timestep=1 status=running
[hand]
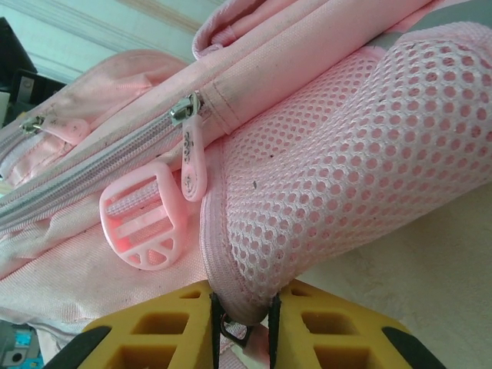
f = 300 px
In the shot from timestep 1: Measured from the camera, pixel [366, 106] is 8.9 centimeters away.
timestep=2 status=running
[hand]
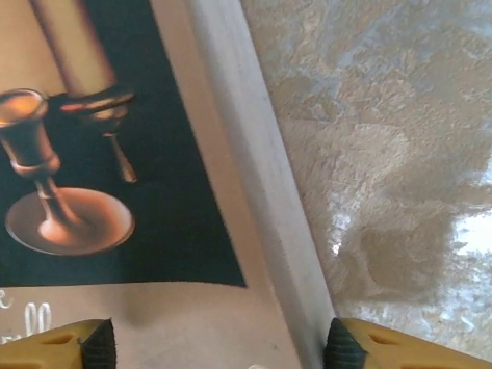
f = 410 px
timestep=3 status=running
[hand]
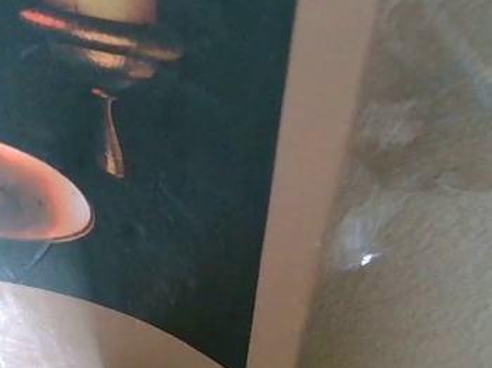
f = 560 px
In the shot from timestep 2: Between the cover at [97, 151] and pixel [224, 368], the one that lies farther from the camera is pixel [224, 368].
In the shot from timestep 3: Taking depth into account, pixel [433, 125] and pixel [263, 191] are 2.0 centimeters apart.
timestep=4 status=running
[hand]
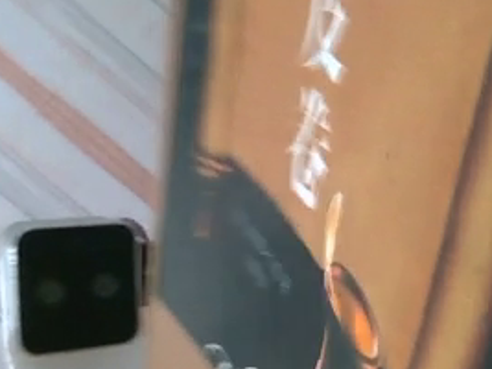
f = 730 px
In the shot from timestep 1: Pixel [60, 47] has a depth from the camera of 66.7 centimeters.
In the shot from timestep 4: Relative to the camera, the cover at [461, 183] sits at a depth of 7.6 centimeters.
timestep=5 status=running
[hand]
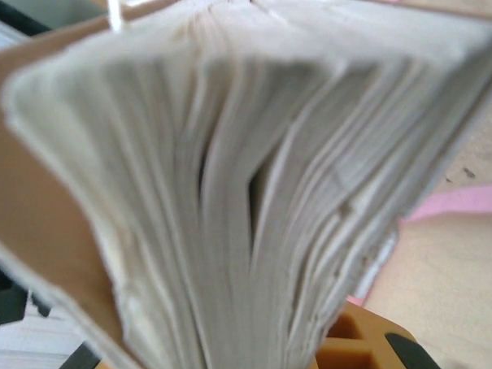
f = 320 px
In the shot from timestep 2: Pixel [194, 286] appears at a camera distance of 9.6 centimeters.
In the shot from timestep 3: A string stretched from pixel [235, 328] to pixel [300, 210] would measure 2.0 centimeters.
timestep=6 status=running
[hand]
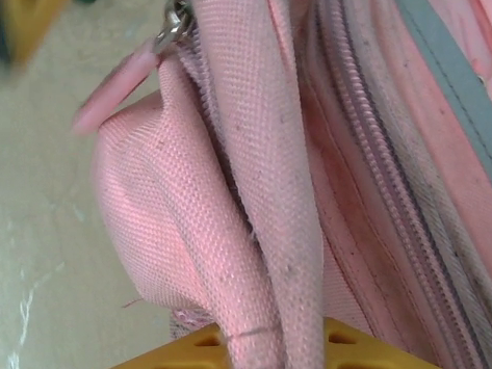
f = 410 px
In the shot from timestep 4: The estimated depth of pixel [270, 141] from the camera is 11.4 centimeters.
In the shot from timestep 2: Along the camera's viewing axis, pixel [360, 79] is 8.1 centimeters out.
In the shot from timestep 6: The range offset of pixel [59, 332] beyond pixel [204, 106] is 19.9 centimeters.
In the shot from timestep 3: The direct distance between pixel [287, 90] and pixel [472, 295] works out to 3.6 centimeters.
